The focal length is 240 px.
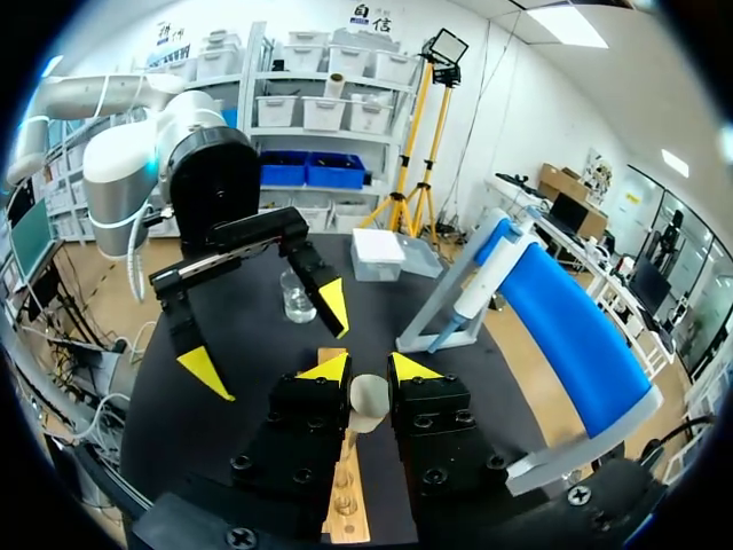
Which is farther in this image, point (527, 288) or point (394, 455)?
point (394, 455)

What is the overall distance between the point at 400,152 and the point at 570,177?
9.192 ft

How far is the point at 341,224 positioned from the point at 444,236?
1228mm

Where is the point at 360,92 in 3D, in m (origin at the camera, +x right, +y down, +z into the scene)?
(-0.092, -1.404, 1.559)

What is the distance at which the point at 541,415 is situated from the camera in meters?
0.992

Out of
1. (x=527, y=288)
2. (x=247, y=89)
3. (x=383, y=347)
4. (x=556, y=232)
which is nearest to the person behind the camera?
(x=527, y=288)

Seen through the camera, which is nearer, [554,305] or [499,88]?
[554,305]

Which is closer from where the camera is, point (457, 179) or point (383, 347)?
point (383, 347)

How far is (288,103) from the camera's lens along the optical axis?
129.8 cm

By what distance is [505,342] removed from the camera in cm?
147.9

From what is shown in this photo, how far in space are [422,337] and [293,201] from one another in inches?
74.06

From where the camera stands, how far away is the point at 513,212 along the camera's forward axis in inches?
103.47

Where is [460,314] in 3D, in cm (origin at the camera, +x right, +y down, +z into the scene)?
(10.3, 5.3, 26.4)

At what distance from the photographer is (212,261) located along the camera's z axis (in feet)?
0.499

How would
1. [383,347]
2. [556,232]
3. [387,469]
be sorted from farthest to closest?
[556,232], [383,347], [387,469]

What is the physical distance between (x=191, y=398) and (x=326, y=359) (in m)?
0.236

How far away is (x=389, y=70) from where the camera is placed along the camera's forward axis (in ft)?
4.105

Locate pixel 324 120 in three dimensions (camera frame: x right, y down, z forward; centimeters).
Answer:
(-30.9, -97.0, 136.1)

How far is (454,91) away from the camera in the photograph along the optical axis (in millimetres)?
1788

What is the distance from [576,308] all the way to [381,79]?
1.767 meters

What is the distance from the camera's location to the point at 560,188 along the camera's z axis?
2277 mm

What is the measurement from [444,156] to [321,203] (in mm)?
1333

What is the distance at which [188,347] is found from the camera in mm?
106
